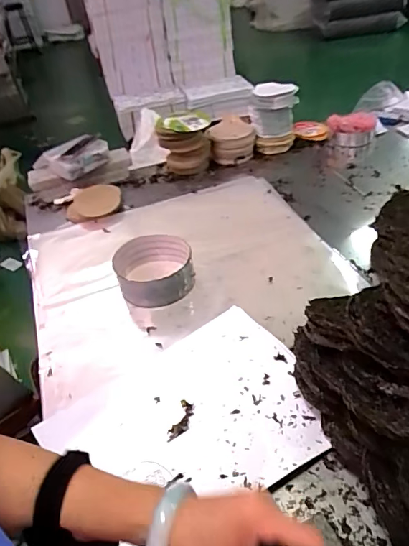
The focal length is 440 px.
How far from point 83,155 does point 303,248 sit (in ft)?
2.58

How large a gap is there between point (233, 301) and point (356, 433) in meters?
0.47

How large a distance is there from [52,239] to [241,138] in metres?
0.75

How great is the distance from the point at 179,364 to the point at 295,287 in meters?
0.35

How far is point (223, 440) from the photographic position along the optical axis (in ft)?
2.37

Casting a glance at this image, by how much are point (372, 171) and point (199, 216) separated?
0.61 metres

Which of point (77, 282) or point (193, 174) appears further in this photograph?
point (193, 174)

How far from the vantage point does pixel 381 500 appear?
548 mm

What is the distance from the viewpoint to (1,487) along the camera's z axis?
317mm

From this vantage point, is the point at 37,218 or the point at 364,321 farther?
the point at 37,218

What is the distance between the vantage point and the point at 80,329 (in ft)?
3.37

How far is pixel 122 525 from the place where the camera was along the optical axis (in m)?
0.30

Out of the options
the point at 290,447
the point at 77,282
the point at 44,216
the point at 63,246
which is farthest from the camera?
the point at 44,216

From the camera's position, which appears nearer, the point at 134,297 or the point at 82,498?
the point at 82,498

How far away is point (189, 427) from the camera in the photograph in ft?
2.52

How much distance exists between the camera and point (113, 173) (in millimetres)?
1519

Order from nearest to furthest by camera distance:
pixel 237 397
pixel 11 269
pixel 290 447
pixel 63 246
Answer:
pixel 290 447 < pixel 237 397 < pixel 63 246 < pixel 11 269

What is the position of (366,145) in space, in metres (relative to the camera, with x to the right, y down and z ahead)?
(0.589, -0.455, 1.638)

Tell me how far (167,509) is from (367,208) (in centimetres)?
117.1

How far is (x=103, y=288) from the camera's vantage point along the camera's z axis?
1097 mm

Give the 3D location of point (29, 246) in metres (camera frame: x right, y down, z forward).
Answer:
(-0.504, -0.071, 1.319)

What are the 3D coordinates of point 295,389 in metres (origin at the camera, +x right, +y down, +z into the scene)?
(0.170, 0.219, 0.792)

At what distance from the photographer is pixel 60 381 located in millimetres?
908
